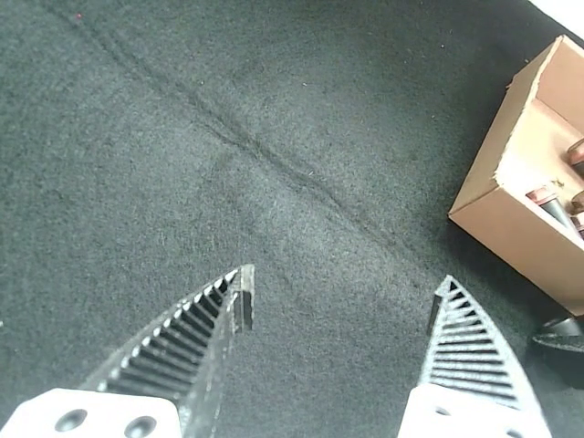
depth to pixel (328, 248)	20 centimeters
pixel (328, 248) / pixel (127, 419) distance	14 centimeters
depth reading for pixel (137, 73)	20 centimeters
pixel (111, 285) z distance from camera	16 centimeters
camera-to-pixel (507, 280) distance	22 centimeters
pixel (571, 401) distance from viewpoint	21 centimeters
depth of pixel (119, 331)	15 centimeters
